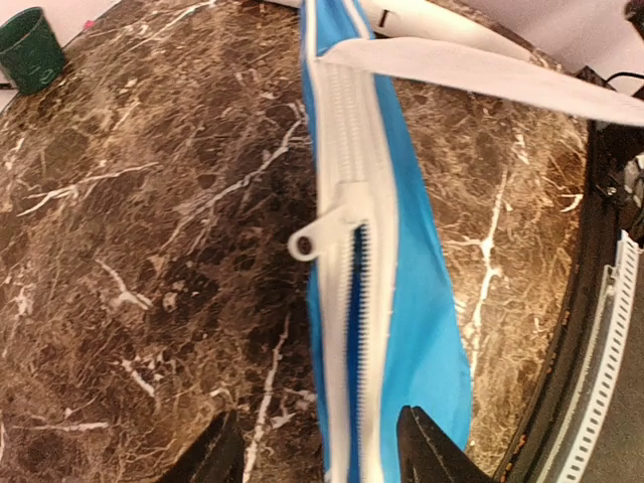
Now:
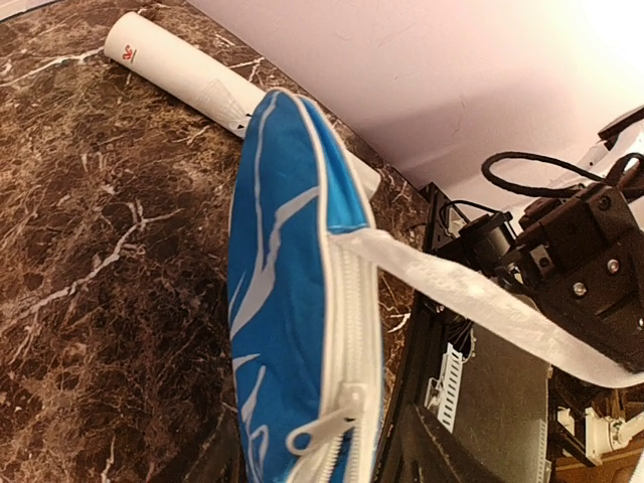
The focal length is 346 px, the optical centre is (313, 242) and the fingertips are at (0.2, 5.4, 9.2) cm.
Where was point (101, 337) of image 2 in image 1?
[276, 219]
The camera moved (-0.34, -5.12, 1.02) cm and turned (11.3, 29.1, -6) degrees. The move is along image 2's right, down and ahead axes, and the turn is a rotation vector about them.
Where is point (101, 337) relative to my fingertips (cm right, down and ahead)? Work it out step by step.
Match in image 1: (276, 219)
Lens distortion: too large to triangulate
Depth ~ 23.1 cm
Right of the camera ~ -16.8 cm
Down from the camera ~ 7.5 cm
Offset = (right, down, depth) - fingertips = (-16.8, 7.5, 23.1) - (0.2, 5.4, 9.2) = (-17.0, 2.1, 13.9) cm
Would closing now pinch that exact spot? no
